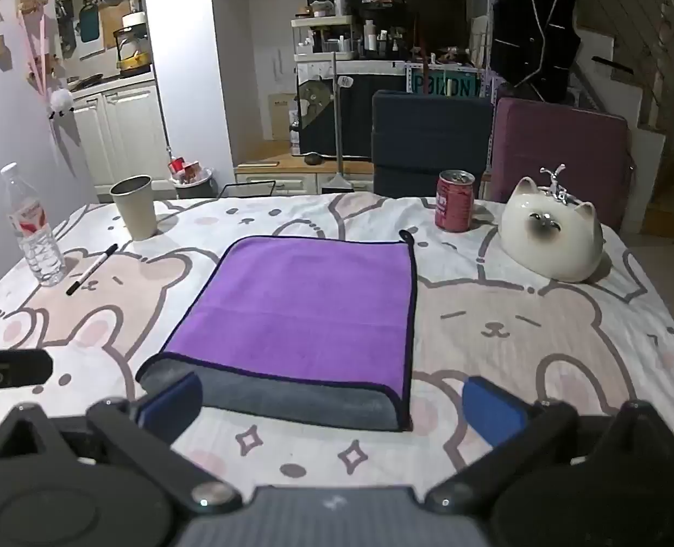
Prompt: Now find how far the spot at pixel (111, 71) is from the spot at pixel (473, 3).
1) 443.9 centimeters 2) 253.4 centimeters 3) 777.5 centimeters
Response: 2)

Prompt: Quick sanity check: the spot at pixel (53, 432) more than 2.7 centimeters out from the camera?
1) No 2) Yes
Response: 2)

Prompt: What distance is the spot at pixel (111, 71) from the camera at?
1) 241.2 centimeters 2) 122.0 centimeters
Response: 1)

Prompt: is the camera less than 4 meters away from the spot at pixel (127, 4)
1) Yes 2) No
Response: 1)

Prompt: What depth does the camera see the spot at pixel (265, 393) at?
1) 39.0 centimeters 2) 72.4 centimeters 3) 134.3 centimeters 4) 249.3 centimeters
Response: 1)

